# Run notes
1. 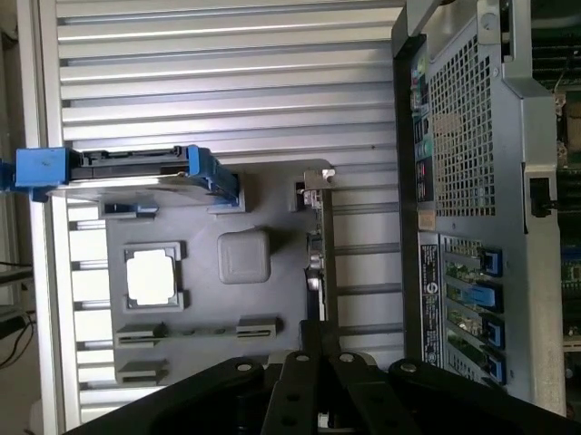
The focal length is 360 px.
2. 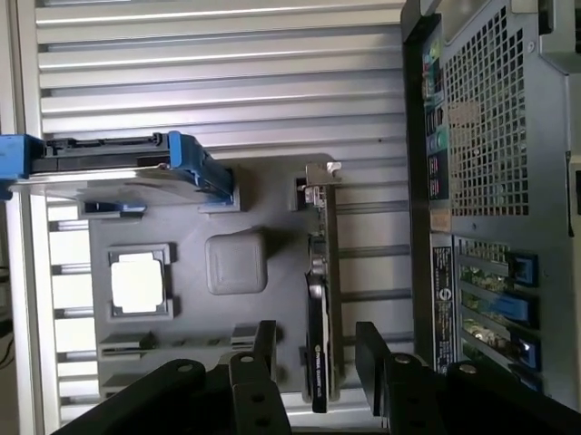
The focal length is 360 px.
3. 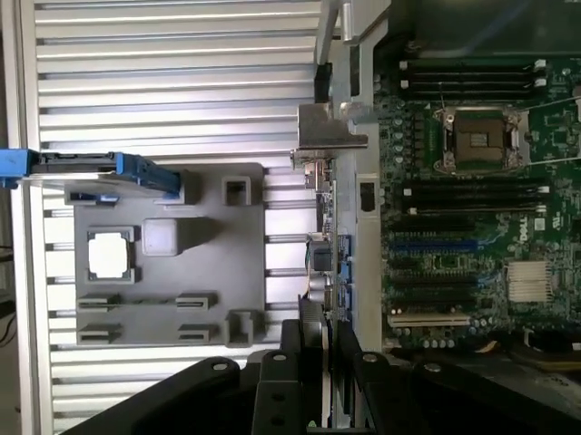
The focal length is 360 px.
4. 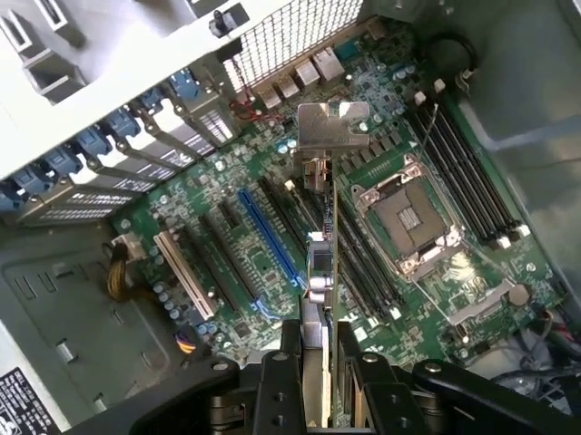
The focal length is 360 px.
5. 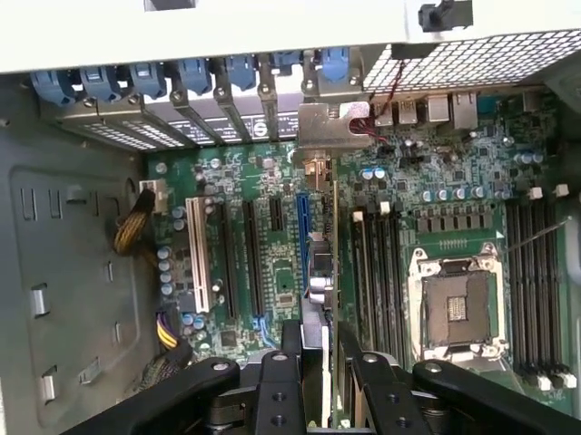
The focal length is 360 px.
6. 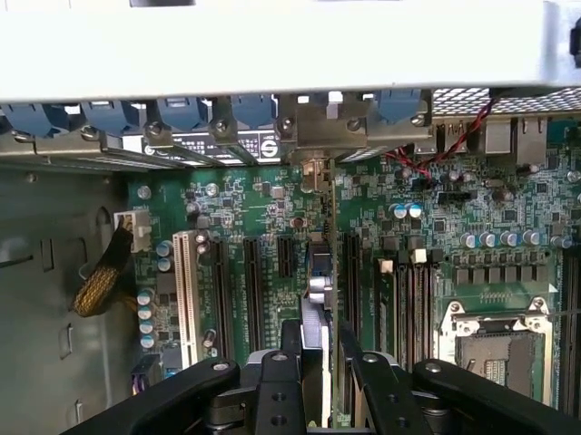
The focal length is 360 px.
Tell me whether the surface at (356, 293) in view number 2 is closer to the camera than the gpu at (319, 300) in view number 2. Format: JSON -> {"estimate": false}
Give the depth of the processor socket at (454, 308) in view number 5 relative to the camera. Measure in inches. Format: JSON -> {"estimate_in": 11.0}
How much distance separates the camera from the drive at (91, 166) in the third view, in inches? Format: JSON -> {"estimate_in": 10.3}
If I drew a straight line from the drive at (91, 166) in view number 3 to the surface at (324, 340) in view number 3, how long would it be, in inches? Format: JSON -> {"estimate_in": 8.7}
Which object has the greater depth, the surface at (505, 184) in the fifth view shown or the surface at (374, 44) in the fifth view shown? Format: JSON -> {"estimate": "surface at (505, 184) in the fifth view shown"}
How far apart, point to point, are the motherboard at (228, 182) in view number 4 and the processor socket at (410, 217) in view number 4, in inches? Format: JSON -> {"estimate_in": 6.6}
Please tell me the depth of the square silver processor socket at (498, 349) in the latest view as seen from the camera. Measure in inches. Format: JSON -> {"estimate_in": 9.1}
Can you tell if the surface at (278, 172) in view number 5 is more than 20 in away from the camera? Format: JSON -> {"estimate": false}
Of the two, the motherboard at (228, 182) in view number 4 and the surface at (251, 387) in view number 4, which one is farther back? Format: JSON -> {"estimate": "motherboard at (228, 182) in view number 4"}
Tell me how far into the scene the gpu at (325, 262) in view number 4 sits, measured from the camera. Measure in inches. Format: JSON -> {"estimate_in": 5.8}
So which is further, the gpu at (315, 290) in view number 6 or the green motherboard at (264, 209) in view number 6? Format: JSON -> {"estimate": "green motherboard"}
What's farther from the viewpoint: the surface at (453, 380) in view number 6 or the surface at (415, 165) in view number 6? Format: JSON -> {"estimate": "surface at (415, 165) in view number 6"}
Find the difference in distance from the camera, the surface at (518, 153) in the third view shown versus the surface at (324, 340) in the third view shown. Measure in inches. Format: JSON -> {"estimate_in": 9.9}
